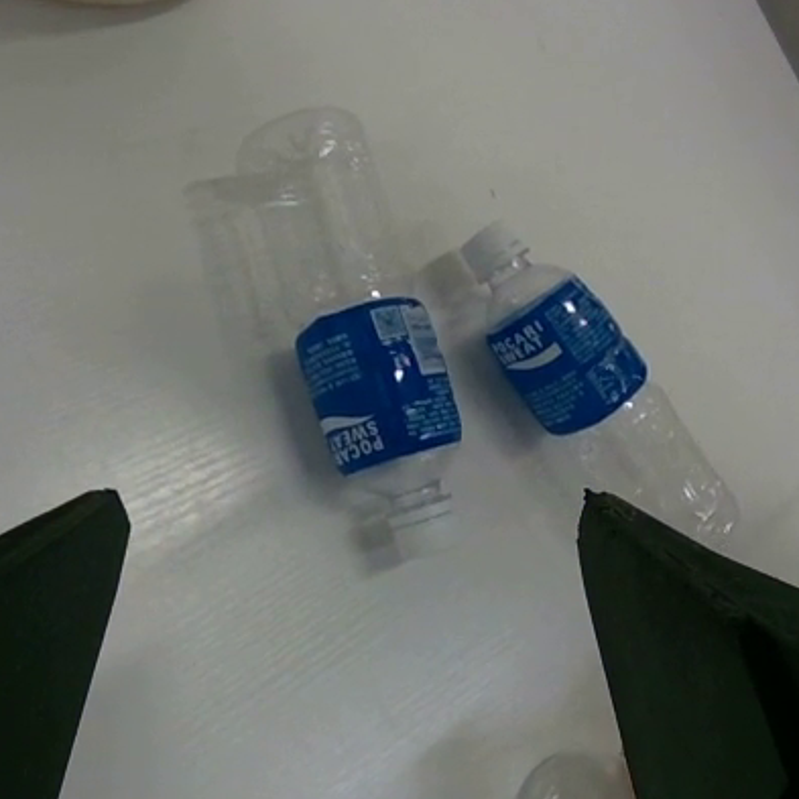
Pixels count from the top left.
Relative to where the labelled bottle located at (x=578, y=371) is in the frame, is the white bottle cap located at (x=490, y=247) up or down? up
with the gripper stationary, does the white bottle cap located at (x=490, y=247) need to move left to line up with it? yes
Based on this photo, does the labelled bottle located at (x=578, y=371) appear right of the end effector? yes
